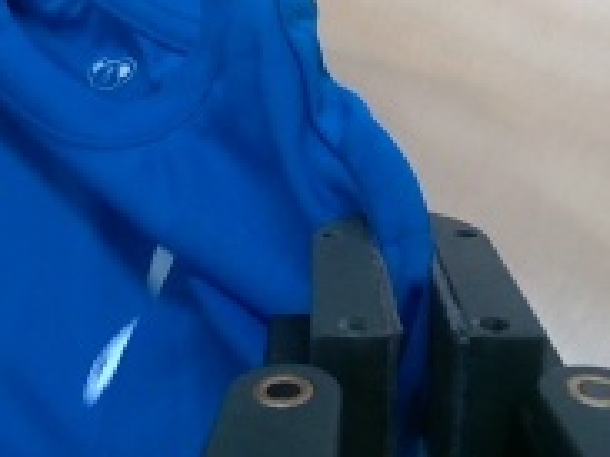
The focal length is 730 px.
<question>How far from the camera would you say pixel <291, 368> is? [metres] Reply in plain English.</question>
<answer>From the lens, pixel <291, 368> is about 0.075 metres away.</answer>
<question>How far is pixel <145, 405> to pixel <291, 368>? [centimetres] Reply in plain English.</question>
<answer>distance from pixel <145, 405> to pixel <291, 368> is roughly 9.5 centimetres</answer>
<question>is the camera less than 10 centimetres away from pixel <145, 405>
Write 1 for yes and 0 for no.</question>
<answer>0</answer>
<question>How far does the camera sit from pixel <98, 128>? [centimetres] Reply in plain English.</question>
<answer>Along the camera's viewing axis, pixel <98, 128> is 17.9 centimetres out.</answer>
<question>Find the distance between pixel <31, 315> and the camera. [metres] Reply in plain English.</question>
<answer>Relative to the camera, pixel <31, 315> sits at a depth of 0.182 metres.</answer>
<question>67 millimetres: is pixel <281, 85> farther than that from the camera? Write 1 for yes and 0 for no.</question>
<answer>1</answer>
